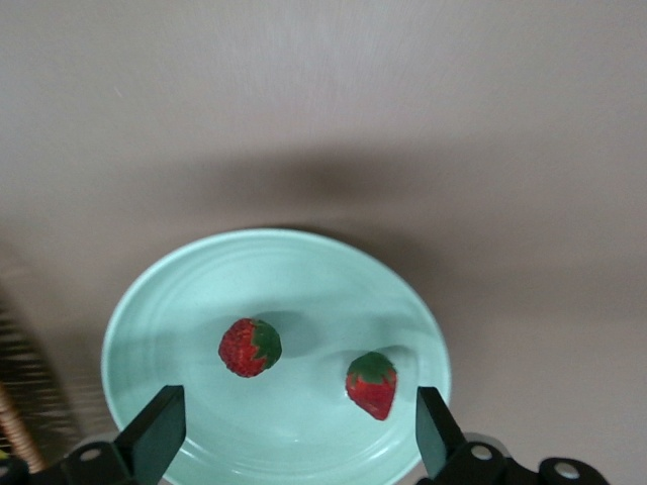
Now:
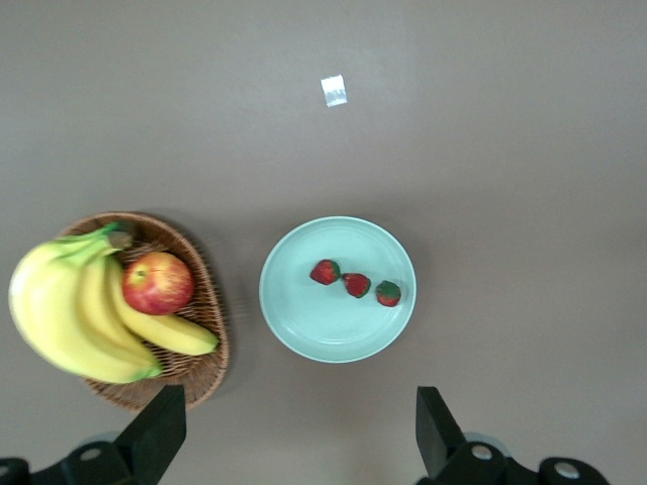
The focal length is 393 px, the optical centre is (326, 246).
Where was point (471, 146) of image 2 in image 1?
[617, 57]
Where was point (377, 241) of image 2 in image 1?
[367, 284]
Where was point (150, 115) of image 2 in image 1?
out of view
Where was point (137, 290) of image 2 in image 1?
out of view
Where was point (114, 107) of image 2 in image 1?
out of view
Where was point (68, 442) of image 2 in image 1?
out of view
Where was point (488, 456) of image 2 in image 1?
on the gripper
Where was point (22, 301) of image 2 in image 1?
out of view
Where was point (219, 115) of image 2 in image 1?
out of view
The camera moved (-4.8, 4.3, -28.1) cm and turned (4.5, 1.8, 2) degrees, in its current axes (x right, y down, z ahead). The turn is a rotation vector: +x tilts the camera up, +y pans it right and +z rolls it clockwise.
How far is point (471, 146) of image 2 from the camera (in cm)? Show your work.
In image 1: (617, 57)
Lens distortion: small
Corrected for the turn = (617, 57) rotated by (-4.5, -1.8, -2) degrees = (583, 88)
Shift in x = 583 - 471 = 112 px
Pixels from centre = 583 - 326 = 257 px
Depth = (focal length * move right - pixels from centre * move ahead) / shift = (393 * (-4.8) - 257 * (-28.1)) / 112 = (-1886.4 - (-7221.7)) / 112 = 5335.3 / 112 = 47.6 cm
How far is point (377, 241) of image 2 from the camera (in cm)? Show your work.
In image 1: (367, 284)
Lens distortion: small
Corrected for the turn = (367, 284) rotated by (-4.5, -1.8, -2) degrees = (357, 314)
Shift in y = 314 - 241 = 73 px
Pixels from centre = 314 - 246 = 68 px
Depth = (focal length * move down - pixels from centre * move ahead) / shift = (393 * 4.3 - 68 * (-28.1)) / 73 = (1689.9 - (-1910.8)) / 73 = 3600.7 / 73 = 49.3 cm
